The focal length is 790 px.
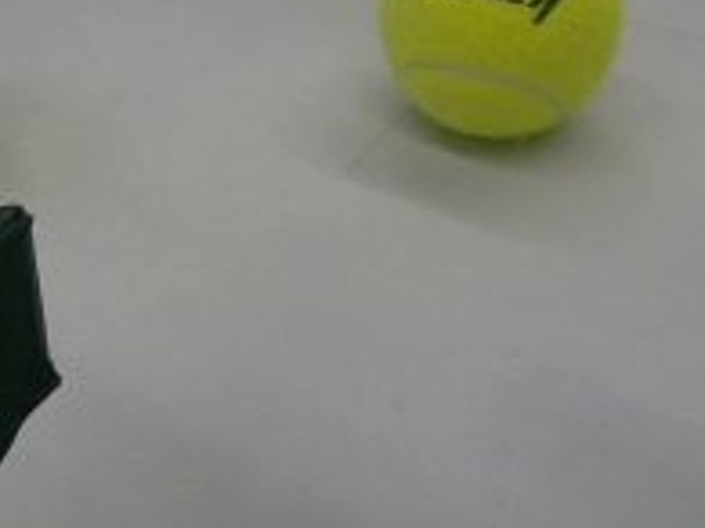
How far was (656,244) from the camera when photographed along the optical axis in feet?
0.647

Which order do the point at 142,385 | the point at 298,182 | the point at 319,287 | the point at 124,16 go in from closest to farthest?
the point at 142,385, the point at 319,287, the point at 298,182, the point at 124,16

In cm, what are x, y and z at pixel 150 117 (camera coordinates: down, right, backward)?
(-4.5, -6.2, -23.8)

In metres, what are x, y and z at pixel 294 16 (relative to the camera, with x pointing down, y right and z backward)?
(-0.093, -0.022, -0.288)

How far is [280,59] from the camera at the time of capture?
0.870ft

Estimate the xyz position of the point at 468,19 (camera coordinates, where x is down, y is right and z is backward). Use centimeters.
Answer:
(-5.9, 2.8, -18.6)

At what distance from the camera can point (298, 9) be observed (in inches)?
11.56

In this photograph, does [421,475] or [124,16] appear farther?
[124,16]

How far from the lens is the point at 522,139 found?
0.231m

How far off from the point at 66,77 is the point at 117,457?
15.0 centimetres

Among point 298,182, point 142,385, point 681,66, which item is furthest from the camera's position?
point 681,66

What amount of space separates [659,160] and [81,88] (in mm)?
179

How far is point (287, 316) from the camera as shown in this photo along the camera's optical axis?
0.584 ft

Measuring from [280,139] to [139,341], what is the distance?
82 mm

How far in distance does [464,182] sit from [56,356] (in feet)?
0.369

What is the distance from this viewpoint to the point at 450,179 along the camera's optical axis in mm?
216

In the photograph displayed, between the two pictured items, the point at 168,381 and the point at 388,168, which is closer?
the point at 168,381

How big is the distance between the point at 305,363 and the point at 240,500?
3.3cm

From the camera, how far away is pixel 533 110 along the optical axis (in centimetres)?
20.1

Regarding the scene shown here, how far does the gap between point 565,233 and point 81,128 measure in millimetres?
143

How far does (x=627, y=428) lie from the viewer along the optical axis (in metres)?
0.157

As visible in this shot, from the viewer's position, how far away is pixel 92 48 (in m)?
0.270

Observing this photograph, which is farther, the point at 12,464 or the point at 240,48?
the point at 240,48
